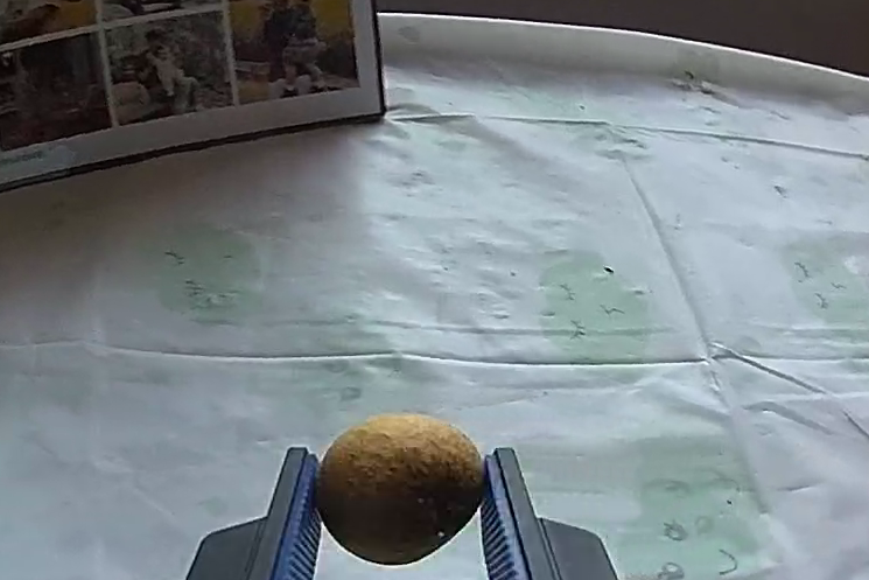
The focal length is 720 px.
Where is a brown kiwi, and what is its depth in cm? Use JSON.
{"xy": [400, 486], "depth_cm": 10.9}
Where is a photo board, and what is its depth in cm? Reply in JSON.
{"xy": [112, 42], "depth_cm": 33.4}
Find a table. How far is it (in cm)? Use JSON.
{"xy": [637, 252], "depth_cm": 30.6}
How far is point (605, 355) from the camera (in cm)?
25.6
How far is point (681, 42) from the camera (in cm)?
46.7
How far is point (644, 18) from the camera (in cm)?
72.4
